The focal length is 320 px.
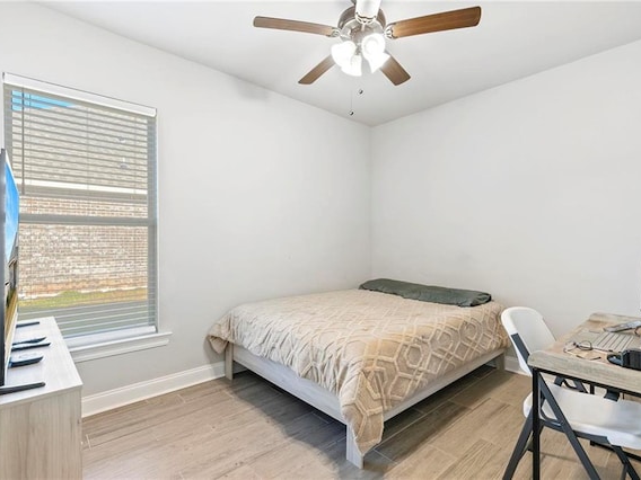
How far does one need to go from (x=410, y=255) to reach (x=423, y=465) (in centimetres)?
239

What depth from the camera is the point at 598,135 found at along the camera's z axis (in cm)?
262

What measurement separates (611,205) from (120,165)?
373 cm

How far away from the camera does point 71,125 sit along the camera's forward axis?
6.88 ft

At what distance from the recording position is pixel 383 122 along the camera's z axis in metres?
4.04

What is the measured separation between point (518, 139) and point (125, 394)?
153 inches

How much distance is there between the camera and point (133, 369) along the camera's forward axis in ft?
7.61

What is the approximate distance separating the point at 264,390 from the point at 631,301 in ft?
9.36

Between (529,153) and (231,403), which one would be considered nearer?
(231,403)

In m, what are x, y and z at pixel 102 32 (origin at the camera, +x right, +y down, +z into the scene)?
(-1.52, -1.45, 2.19)

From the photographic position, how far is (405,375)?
1.87m

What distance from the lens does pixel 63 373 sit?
1145 millimetres

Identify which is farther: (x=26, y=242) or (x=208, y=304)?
(x=208, y=304)

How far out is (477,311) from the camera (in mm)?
2665

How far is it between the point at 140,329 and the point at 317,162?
7.77 ft

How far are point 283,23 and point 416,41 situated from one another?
112 centimetres

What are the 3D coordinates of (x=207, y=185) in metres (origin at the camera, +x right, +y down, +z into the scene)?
(-0.97, -0.47, 2.71)

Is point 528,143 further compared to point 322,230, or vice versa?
point 322,230

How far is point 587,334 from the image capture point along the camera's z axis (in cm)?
171

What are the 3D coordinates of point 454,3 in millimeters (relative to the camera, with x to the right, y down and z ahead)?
(821, -1458, 2013)

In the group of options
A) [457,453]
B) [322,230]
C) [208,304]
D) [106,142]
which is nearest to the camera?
[457,453]

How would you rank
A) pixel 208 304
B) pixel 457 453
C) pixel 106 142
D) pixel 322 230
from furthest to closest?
pixel 322 230
pixel 208 304
pixel 106 142
pixel 457 453

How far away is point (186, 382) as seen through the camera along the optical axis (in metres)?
2.57
